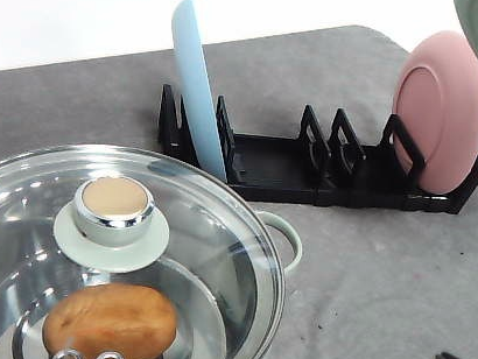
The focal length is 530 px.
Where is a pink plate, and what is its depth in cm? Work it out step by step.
Location: (440, 94)
Edge pixels: (439, 33), (439, 194)
Size in the image = 194 − 33 = 161 px
Real size ≈ 19.4 cm
Depth = focal length × real size ÷ size in the image = 530 × 19.4 ÷ 161 = 63.9 cm
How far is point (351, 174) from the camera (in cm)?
67.3
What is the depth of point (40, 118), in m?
0.669
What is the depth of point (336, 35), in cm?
108.1
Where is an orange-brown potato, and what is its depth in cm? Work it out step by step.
Location: (129, 319)
Edge pixels: (44, 328), (175, 321)
Size in the image = √((175 − 44)² + (328 − 321)²) = 131 px
Real size ≈ 9.2 cm
Depth = focal length × real size ÷ size in the image = 530 × 9.2 ÷ 131 = 37.2 cm
